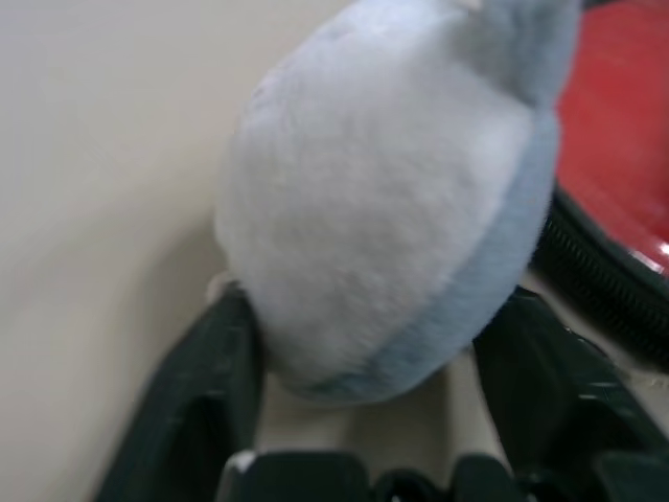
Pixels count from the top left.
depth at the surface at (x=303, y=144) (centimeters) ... 7.2
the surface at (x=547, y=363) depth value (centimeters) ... 6.7
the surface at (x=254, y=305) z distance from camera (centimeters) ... 8.0
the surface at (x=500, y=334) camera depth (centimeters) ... 8.0
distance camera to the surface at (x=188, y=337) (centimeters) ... 7.1
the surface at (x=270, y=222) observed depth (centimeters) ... 7.5
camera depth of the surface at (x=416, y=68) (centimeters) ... 6.7
